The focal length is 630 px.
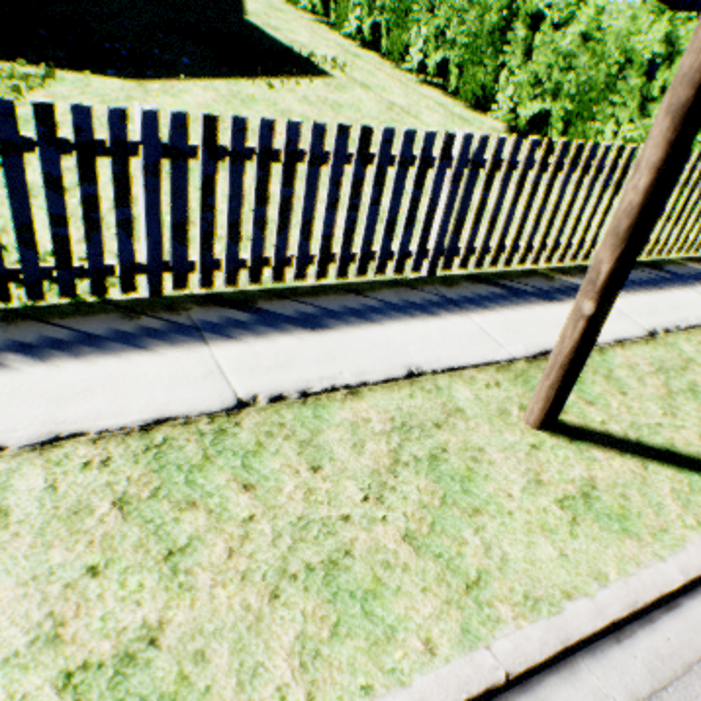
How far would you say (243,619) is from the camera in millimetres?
2603

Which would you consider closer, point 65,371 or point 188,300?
point 65,371

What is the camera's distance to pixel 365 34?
15233mm

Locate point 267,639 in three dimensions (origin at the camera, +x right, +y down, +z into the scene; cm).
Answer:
(-35, 124, 254)

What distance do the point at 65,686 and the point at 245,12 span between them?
16.5 m

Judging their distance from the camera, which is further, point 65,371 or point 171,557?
point 65,371

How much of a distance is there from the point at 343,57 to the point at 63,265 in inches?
446

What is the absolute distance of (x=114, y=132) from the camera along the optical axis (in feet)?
13.7

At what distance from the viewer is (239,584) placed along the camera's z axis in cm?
275

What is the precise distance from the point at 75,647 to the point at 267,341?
2468mm

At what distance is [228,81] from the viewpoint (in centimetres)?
1063

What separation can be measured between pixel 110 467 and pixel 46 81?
23.0 ft

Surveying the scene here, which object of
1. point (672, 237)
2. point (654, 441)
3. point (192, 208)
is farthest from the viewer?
point (672, 237)

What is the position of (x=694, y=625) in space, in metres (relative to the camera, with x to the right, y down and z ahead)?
(1.87, 1.49, 3.08)

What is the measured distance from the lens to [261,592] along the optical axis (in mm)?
2735

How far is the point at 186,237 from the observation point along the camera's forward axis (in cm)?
473

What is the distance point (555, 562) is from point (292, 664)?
4.99ft

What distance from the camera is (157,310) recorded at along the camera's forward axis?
459 centimetres

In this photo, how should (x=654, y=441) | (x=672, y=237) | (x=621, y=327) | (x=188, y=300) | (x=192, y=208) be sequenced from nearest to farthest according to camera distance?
(x=654, y=441) → (x=188, y=300) → (x=621, y=327) → (x=192, y=208) → (x=672, y=237)

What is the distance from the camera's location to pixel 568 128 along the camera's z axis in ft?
35.0

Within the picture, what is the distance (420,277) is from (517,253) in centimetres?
131

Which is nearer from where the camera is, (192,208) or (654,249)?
(192,208)

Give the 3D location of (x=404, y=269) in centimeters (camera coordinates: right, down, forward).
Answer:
(51, -69, 585)
